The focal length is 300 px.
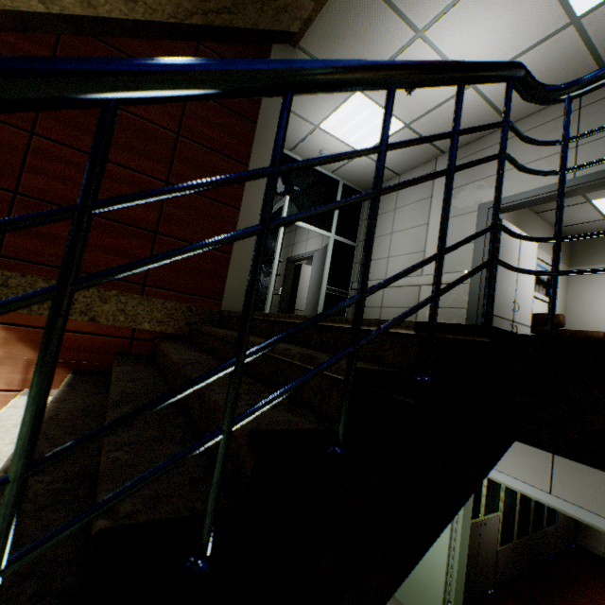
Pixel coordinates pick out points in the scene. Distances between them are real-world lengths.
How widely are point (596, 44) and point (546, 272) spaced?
389 centimetres

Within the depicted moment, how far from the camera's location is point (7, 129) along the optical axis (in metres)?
2.32

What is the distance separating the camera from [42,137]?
2.42 metres

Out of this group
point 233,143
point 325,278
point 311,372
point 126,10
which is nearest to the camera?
point 311,372

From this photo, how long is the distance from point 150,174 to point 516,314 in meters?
5.39

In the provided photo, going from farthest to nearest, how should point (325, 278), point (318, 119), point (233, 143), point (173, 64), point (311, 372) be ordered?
point (325, 278) > point (318, 119) > point (233, 143) > point (311, 372) > point (173, 64)

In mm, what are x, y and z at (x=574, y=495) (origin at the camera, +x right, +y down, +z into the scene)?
(2699, 1920, 3004)

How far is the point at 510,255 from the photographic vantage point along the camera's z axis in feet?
15.5

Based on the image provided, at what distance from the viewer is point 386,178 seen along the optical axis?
615 cm

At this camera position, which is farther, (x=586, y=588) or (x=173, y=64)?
(x=586, y=588)

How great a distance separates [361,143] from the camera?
5207mm

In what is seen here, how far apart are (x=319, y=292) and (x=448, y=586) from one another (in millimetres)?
5122

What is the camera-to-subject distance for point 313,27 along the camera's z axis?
340 centimetres

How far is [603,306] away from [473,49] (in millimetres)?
6659

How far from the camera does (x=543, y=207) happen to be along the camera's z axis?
6.26 meters

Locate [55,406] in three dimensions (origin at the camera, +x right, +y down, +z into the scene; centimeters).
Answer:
(-131, 55, 160)

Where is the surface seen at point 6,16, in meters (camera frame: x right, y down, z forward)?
(-2.16, -2.08, 2.20)

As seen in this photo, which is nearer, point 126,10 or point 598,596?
point 126,10

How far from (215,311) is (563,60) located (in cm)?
464

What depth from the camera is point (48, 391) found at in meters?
0.42

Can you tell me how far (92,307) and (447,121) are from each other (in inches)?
200

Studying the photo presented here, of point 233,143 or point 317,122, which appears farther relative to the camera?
point 317,122

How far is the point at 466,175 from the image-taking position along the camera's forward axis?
4.73 meters
